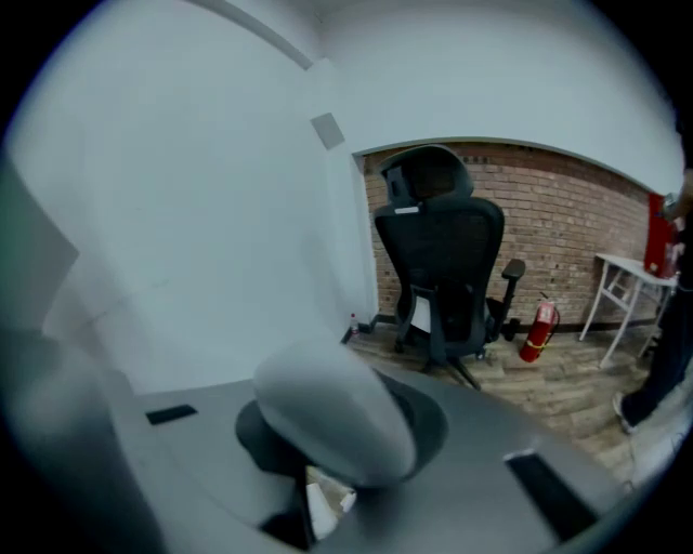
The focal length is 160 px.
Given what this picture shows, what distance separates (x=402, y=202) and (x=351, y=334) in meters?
1.21

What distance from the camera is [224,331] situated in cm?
46.0

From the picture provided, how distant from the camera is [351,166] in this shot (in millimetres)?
987

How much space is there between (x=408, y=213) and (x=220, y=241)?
61.0cm

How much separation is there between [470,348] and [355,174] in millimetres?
1218

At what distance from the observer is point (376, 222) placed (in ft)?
2.30

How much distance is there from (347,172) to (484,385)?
1.66 m

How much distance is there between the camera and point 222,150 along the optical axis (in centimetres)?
39.4

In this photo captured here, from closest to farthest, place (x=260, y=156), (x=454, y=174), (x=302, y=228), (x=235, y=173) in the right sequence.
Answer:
(x=454, y=174)
(x=235, y=173)
(x=260, y=156)
(x=302, y=228)

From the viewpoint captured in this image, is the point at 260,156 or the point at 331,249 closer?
the point at 260,156

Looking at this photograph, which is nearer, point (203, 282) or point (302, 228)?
point (203, 282)

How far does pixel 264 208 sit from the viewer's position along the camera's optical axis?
1.960ft

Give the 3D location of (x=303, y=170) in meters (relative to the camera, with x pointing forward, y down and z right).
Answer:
(0.792, -0.600, -0.239)

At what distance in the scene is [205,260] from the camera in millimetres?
405

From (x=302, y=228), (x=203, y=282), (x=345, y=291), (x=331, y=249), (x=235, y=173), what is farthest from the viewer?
(x=345, y=291)

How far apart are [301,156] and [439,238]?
0.82 metres

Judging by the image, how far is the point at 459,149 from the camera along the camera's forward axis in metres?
0.80

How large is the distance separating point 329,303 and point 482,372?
1158mm

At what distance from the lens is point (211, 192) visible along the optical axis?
0.40 m

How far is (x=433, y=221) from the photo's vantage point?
439 millimetres

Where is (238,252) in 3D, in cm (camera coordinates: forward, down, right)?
(51.1, -9.2, -38.1)

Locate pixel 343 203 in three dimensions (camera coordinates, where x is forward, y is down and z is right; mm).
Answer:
(1069, -517, -22)

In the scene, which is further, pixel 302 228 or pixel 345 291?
pixel 345 291
